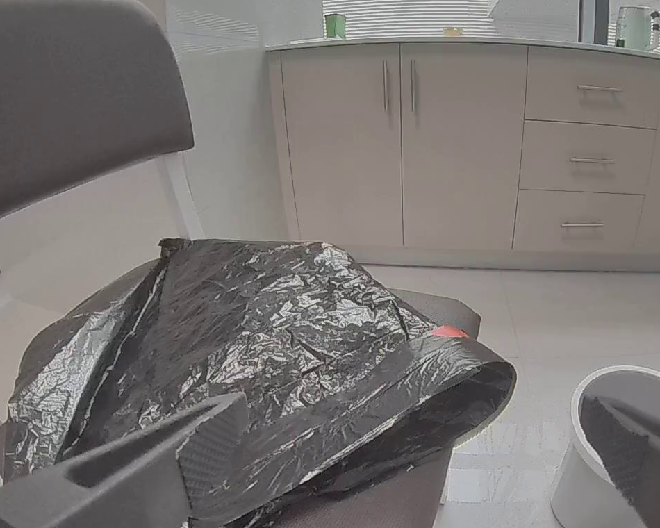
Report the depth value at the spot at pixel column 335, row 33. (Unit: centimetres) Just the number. 115.2
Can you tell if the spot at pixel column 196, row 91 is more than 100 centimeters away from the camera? Nope
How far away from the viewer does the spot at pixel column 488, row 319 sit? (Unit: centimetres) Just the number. 100.6
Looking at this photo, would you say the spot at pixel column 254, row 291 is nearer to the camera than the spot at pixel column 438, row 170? Yep
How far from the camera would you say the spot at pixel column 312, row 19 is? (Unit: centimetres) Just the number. 129.7
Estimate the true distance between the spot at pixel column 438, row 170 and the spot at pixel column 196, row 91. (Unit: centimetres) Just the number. 72.2
